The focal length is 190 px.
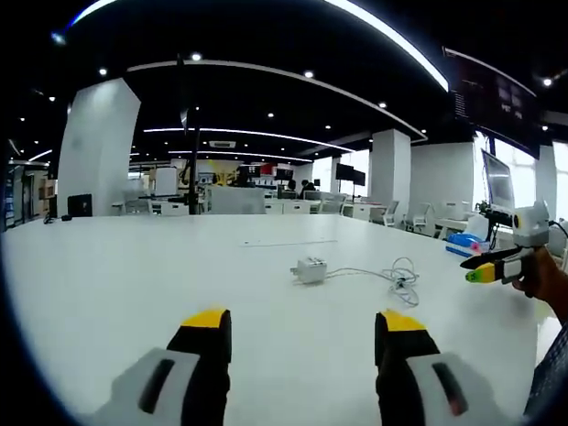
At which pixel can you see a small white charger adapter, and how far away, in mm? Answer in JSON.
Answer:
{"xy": [310, 268], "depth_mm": 286}

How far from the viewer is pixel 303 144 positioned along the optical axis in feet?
18.535

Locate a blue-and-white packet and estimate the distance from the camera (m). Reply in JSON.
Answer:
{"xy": [464, 240], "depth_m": 0.391}

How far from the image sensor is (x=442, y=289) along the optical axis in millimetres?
232

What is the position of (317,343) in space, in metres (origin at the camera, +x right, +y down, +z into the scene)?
(0.031, 0.128, 0.158)

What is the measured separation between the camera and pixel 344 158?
5694 millimetres

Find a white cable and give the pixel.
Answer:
(400, 277)

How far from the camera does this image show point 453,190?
3.278m

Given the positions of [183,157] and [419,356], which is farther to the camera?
[183,157]

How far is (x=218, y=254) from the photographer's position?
413mm

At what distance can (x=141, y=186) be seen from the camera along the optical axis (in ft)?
6.487

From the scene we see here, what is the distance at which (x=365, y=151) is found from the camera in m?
5.388

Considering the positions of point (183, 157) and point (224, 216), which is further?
point (183, 157)

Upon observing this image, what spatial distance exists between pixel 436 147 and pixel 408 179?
1322mm

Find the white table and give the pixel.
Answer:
[129, 278]

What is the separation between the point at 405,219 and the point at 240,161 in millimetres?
4877

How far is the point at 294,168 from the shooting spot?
5.899m

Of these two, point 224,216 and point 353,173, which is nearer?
point 224,216

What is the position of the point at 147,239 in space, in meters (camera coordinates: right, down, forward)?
(-0.409, 0.074, 0.471)

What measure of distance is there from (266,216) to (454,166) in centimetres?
483.9

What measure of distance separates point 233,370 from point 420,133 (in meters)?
5.115
